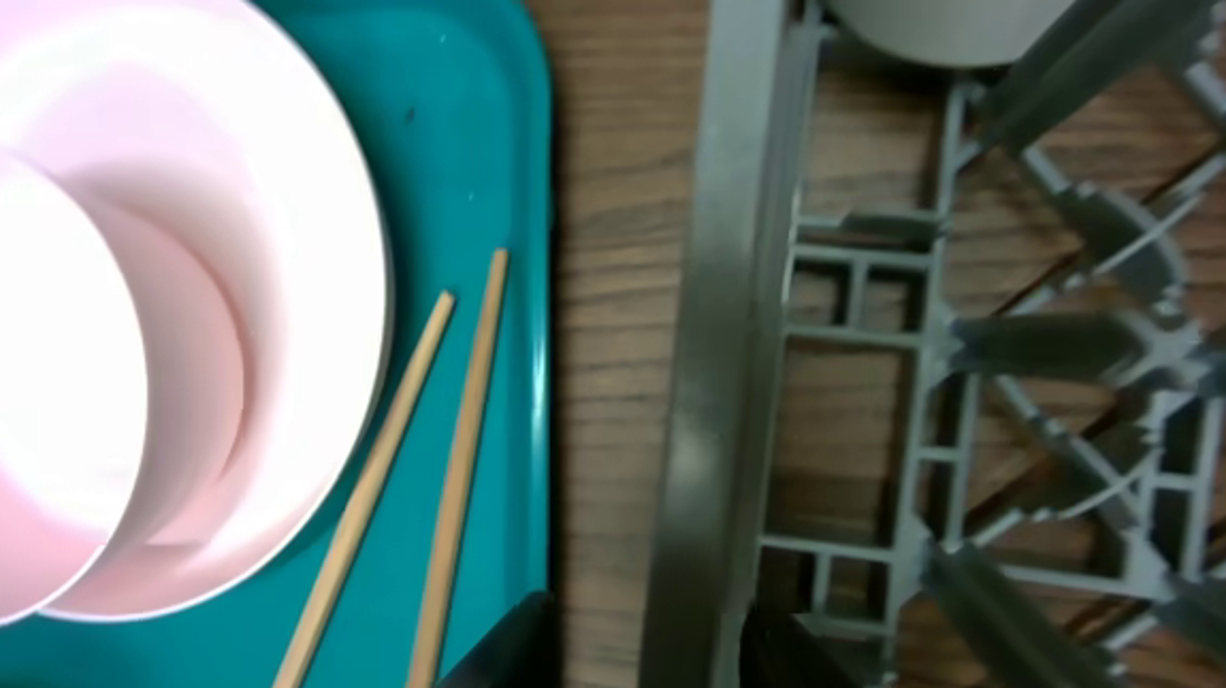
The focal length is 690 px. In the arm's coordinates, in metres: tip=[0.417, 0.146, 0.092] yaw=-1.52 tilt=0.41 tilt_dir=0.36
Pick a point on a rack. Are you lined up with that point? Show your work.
Rack: at (704, 320)
Where the gripper would land: (645, 634)
Offset right in the picture ≈ 0.008 m
Offset up in the picture ≈ 0.043 m
Picture right, in the arm's axes = (cos(yaw), sin(yaw)) = (cos(-1.52), sin(-1.52)) = (0.051, -0.999)
Picture up, in the arm's axes = (-sin(yaw), cos(yaw)) = (0.999, 0.051)
Move = offset right × picture right + offset up × picture up = 0.008 × (0.051, -0.999) + 0.043 × (0.999, 0.051) = (0.043, -0.006) m
Goal = tip + move = (0.417, 0.146) + (0.043, -0.006) = (0.460, 0.140) m
Distance to move = √(0.043² + (-0.006)²) = 0.043 m
Lined up (within 0.02 m)? 0.043 ≥ 0.02, so no
